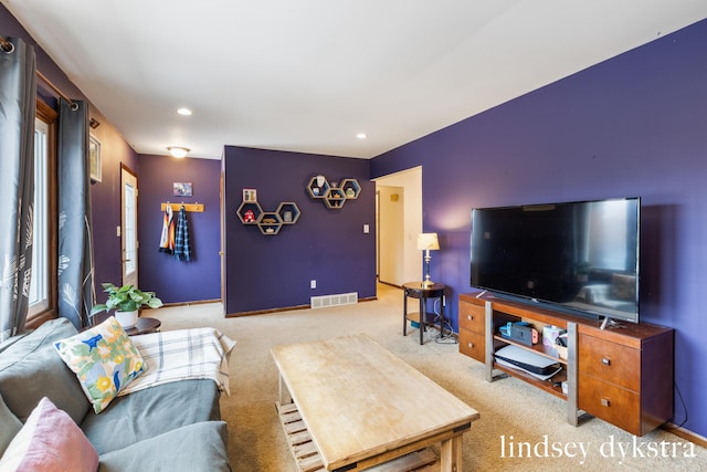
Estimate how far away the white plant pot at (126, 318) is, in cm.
233.2
